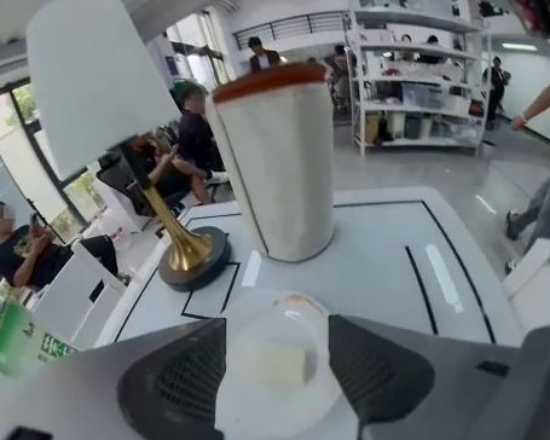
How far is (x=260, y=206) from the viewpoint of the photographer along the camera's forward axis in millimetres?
216

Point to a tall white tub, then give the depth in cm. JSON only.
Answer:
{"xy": [278, 163], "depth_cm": 17.5}

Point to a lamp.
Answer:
(98,81)

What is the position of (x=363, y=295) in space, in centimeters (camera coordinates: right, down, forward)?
(10.9, 9.3, 20.1)

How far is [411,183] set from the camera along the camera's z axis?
1673 millimetres

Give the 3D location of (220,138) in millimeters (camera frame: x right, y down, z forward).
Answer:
(-57, -87, 180)

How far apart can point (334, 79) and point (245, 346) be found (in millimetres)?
4019

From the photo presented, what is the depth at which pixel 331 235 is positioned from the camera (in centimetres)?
27.6

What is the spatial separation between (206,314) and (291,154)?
0.768 ft

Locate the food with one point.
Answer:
[276, 362]

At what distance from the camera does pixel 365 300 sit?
195 millimetres

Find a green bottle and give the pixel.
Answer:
(7, 334)

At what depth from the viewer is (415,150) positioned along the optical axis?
2.17 metres

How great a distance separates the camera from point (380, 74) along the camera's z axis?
68.35 inches

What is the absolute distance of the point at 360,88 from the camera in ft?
5.97

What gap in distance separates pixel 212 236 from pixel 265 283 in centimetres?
13.8

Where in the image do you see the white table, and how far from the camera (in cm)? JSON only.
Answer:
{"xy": [404, 248], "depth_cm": 23.3}

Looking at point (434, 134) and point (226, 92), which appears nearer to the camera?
point (226, 92)

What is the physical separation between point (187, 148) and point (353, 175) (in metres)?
1.82

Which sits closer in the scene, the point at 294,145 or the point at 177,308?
the point at 294,145

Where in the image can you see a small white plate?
(290, 416)

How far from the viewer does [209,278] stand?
0.27 metres

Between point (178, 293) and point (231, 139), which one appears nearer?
point (231, 139)
